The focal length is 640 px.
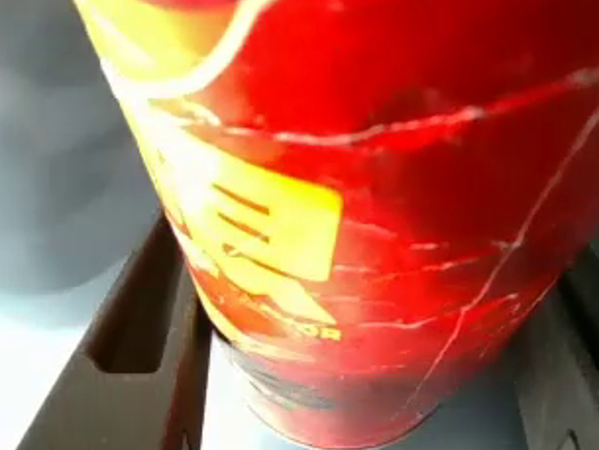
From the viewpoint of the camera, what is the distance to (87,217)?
0.240 meters

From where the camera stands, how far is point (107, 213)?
24.1 centimetres

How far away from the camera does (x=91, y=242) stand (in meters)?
0.236

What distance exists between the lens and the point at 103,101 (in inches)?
10.25

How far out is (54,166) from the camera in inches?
9.78

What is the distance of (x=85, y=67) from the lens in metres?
0.267

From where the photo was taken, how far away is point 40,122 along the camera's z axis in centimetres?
25.6

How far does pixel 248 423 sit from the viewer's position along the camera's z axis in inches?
8.15
